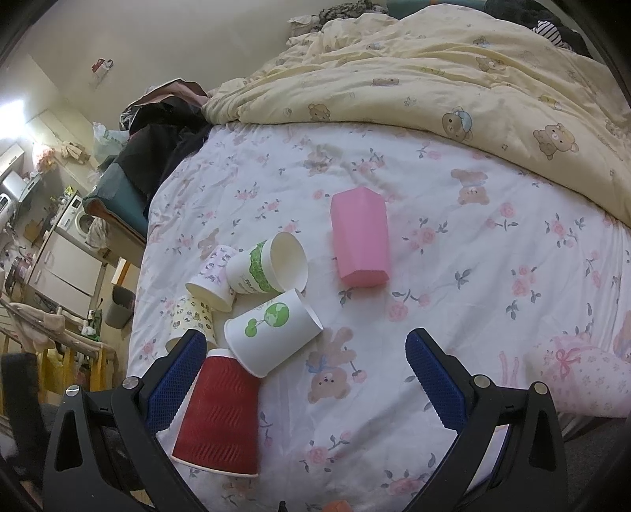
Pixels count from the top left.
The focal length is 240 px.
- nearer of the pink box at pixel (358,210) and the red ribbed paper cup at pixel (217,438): The red ribbed paper cup.
